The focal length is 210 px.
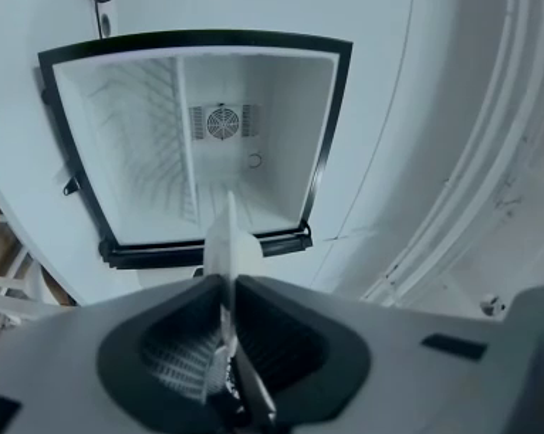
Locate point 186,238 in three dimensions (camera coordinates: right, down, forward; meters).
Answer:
(-0.179, 0.052, 0.440)

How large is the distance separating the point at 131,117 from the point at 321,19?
0.611 metres

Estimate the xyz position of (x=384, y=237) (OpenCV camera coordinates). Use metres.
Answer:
(1.194, 0.247, 2.269)

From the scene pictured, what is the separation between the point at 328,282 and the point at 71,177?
9.256 ft

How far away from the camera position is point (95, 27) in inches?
10.40

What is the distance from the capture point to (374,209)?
182.2cm

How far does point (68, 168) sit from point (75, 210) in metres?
0.080

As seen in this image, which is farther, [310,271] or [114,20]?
[310,271]

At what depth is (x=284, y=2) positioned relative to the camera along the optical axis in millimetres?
390

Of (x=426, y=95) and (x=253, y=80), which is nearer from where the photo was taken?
(x=253, y=80)

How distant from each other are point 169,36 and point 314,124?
275mm

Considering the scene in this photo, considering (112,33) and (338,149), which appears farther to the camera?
(338,149)

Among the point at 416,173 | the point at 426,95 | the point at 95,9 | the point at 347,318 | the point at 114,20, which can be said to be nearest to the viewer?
the point at 347,318

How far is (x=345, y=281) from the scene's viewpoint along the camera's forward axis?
2868 millimetres

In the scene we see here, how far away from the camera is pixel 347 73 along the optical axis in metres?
0.287

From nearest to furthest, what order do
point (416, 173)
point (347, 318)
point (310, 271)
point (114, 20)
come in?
point (347, 318), point (114, 20), point (416, 173), point (310, 271)

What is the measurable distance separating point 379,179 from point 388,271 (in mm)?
1011

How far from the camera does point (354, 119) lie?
1135 mm

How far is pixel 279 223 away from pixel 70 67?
48.9 centimetres

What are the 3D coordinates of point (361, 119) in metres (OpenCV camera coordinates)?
(0.541, -0.542, 1.150)

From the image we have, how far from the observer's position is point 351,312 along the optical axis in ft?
0.252

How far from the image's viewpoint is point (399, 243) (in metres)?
2.503

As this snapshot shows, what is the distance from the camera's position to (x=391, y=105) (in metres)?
1.130
